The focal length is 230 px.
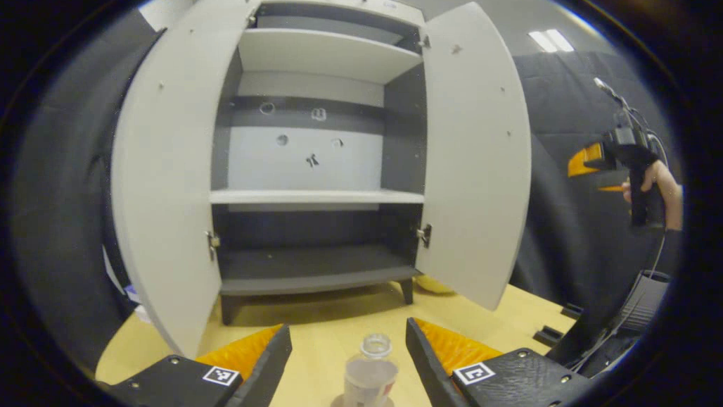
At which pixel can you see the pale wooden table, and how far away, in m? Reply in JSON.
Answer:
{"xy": [510, 308], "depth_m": 0.487}

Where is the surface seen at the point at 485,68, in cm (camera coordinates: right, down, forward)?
(26.2, -31.4, 32.7)

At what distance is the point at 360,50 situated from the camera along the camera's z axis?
0.501 m

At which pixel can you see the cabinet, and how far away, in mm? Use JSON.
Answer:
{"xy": [314, 167], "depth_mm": 709}

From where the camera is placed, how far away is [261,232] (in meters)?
0.622

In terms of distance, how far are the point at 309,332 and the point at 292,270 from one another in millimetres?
171

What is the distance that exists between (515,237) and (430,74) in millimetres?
497

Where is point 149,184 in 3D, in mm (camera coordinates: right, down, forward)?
(-194, -24, 137)

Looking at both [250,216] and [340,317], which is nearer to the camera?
[340,317]

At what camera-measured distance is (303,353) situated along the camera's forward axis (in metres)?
0.335

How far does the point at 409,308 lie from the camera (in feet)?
1.726

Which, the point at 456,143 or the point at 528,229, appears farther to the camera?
the point at 528,229

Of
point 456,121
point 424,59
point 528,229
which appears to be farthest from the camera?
point 528,229

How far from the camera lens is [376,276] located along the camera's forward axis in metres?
0.493

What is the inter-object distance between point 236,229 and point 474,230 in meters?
0.620

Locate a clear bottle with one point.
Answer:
(370, 383)

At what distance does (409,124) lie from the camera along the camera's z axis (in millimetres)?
621

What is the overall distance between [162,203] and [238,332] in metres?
0.383

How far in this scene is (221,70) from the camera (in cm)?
28.6

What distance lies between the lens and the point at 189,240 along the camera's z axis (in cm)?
23.4
